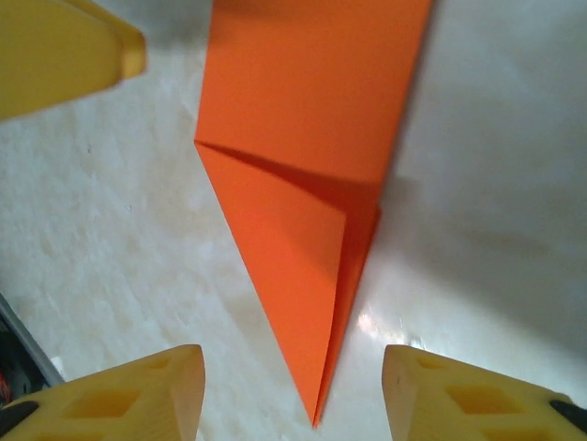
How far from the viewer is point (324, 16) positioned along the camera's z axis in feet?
0.442

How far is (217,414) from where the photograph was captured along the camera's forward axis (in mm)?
191

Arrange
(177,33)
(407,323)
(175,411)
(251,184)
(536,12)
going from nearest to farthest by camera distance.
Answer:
1. (175,411)
2. (536,12)
3. (407,323)
4. (251,184)
5. (177,33)

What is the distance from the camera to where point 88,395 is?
0.223ft

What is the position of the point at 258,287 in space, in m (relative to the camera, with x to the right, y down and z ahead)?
(-0.016, 0.030, 0.163)

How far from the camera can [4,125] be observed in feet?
1.075

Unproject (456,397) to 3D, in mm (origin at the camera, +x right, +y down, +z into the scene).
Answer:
(31, 34, 70)

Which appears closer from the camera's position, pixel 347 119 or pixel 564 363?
pixel 564 363

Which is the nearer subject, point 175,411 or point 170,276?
point 175,411

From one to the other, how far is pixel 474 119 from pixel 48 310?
34.5 cm

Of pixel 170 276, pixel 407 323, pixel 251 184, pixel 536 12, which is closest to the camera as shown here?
pixel 536 12

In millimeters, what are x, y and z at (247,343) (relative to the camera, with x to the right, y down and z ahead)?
(-22, 58, 173)

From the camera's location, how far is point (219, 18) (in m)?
0.165

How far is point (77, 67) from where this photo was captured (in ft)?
0.306

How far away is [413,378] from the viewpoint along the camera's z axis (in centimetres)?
7.3

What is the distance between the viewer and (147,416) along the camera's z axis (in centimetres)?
6.0

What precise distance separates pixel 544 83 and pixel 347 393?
4.84 inches

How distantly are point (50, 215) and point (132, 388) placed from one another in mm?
275

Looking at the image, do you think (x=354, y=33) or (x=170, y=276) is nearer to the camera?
(x=354, y=33)

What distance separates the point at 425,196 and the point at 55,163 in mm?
273

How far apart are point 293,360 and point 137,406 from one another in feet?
0.327

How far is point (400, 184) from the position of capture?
4.90 inches
